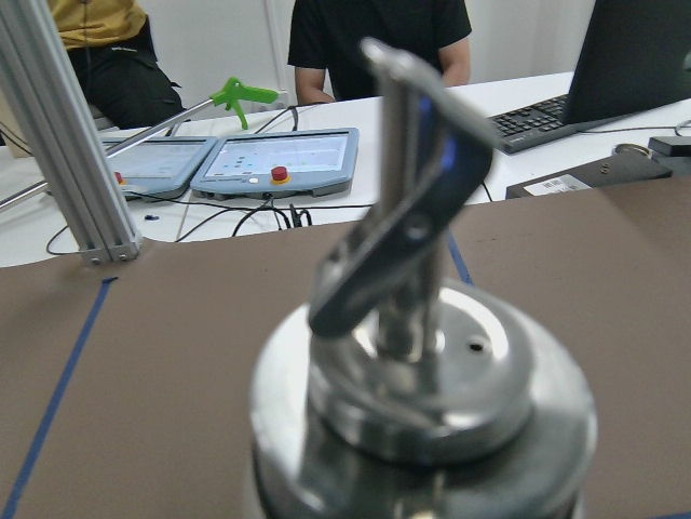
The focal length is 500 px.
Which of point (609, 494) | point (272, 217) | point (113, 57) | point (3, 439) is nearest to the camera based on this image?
point (609, 494)

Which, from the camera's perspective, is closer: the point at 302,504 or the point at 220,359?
the point at 302,504

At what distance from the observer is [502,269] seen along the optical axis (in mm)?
533

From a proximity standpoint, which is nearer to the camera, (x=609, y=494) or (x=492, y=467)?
(x=492, y=467)

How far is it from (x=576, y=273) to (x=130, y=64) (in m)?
1.342

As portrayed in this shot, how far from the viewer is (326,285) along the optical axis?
6.28 inches

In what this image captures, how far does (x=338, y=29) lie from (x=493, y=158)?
1.379 metres

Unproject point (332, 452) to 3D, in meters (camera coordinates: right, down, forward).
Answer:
(-0.005, 0.065, 0.168)

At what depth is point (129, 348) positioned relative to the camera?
49.2cm

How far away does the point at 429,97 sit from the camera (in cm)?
13.1

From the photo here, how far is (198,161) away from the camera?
3.222 ft

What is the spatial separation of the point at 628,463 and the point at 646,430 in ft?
0.113

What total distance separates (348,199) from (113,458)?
1.861ft

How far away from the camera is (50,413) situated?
439 millimetres

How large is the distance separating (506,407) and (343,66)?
4.564 ft

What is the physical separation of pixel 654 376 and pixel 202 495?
37.0cm

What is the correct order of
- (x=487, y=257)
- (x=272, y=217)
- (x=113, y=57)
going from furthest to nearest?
1. (x=113, y=57)
2. (x=272, y=217)
3. (x=487, y=257)

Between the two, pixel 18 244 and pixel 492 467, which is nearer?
pixel 492 467

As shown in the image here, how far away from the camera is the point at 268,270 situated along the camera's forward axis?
56.9cm

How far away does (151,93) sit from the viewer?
137.8cm

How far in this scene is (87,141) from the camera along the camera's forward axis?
20.11 inches

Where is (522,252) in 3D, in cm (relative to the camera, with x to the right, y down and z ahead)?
(19.4, -0.6, 55.3)

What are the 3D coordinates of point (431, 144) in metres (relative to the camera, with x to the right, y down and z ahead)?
(0.023, -0.030, 0.134)
